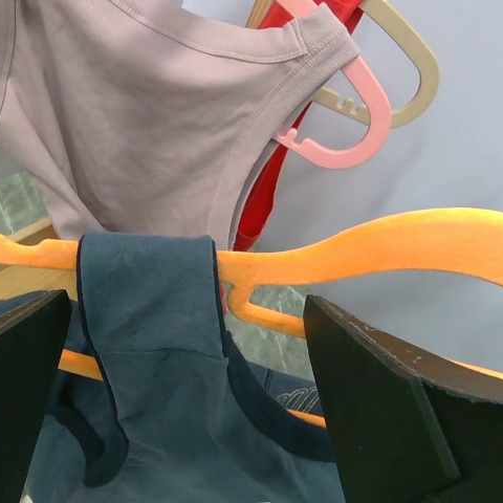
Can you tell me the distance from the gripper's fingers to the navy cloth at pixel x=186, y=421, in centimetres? 4.8 cm
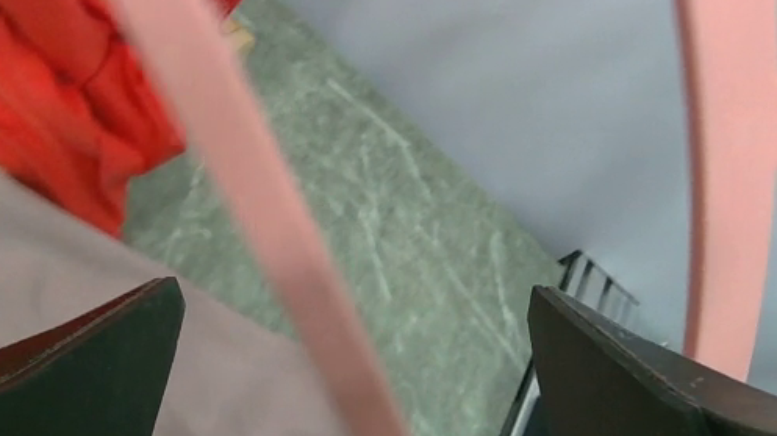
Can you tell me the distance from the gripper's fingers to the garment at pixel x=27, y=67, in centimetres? 26.2 cm
